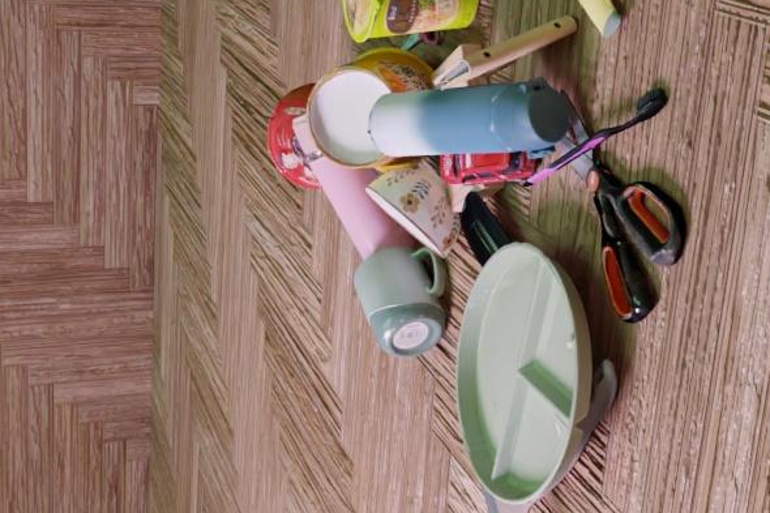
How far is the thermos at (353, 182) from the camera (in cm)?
141.4
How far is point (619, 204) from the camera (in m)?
0.994
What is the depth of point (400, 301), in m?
1.313
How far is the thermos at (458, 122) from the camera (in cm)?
110.1
